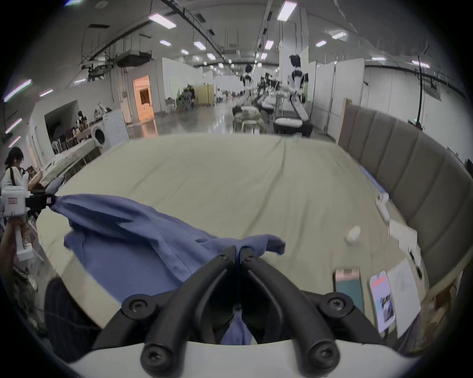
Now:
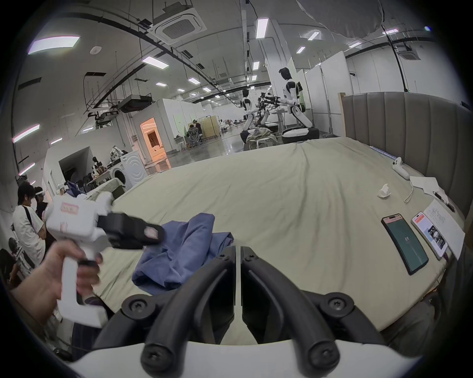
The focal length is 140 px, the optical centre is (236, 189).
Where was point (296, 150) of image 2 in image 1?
[277, 147]
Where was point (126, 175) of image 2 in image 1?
[106, 135]
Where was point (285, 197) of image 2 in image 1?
[237, 210]
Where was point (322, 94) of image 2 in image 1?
[328, 91]
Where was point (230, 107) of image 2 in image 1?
[232, 79]
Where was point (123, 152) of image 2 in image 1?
[107, 110]
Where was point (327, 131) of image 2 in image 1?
[321, 128]
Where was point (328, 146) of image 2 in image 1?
[315, 151]
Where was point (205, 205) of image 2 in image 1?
[156, 198]
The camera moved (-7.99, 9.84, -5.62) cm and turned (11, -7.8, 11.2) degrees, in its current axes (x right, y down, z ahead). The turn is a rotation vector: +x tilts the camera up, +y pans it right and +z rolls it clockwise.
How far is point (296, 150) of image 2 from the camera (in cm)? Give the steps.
Same point in image 1: (277, 147)
Lens distortion: too large to triangulate
Depth by eye ~ 81.8 cm
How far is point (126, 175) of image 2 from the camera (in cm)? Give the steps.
Same point in image 1: (106, 135)
Lens distortion: too large to triangulate
Depth by eye ~ 220.0 cm
